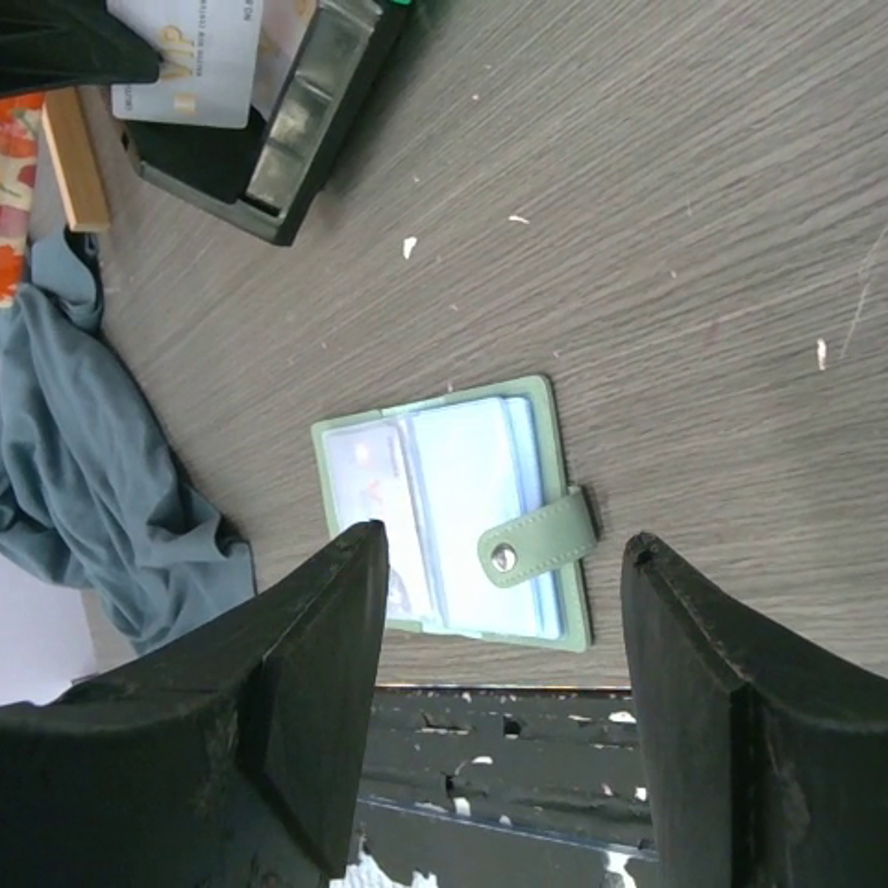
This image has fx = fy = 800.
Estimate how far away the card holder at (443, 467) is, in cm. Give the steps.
Actual size: about 10.1 cm
Edge pixels: (433, 399), (484, 638)
Size in pixels = sqrt((484 - 433)^2 + (638 - 399)^2) = 244 px
Depth = focal length * actual size / size in pixels = 800 * 10.1 / 244 = 33.1 cm
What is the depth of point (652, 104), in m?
0.25
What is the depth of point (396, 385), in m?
0.36
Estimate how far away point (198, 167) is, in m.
0.34
